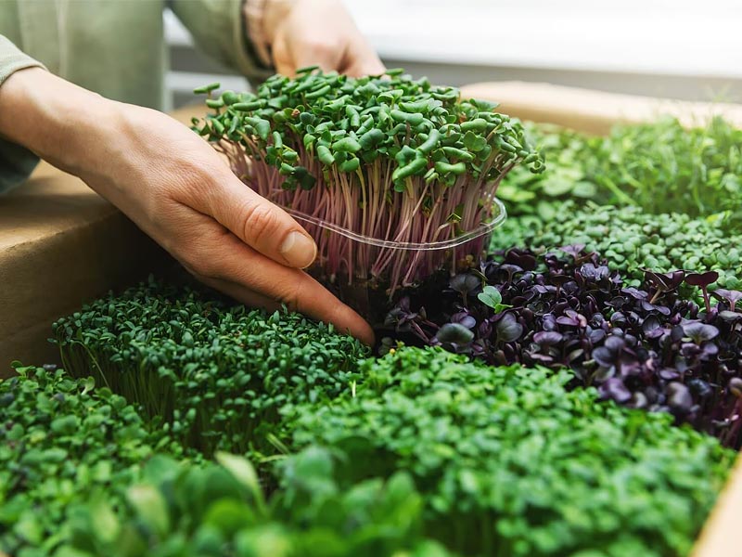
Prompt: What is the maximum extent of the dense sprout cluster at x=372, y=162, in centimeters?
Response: ~14.0 centimeters.

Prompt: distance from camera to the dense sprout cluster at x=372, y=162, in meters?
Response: ~0.377 meters.

